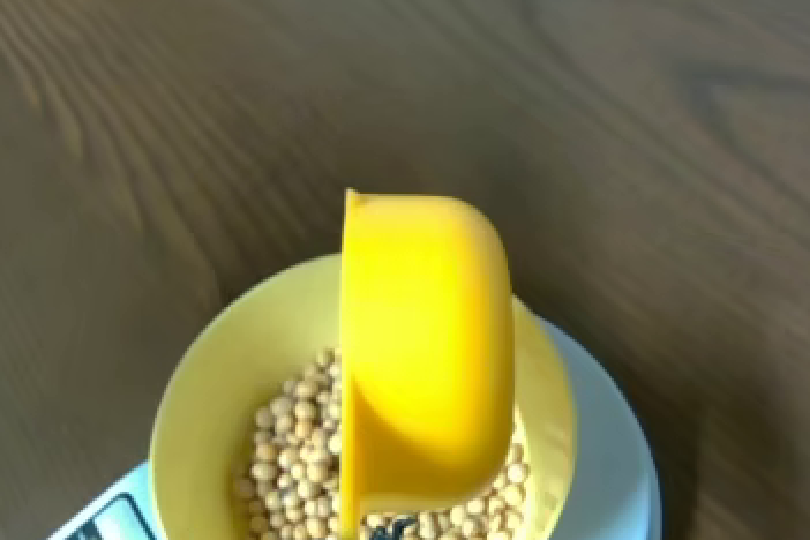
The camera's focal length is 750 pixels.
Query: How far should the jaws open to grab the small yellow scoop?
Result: around 1.1 inches
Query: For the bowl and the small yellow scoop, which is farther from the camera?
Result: the bowl
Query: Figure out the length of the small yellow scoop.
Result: around 2.1 inches
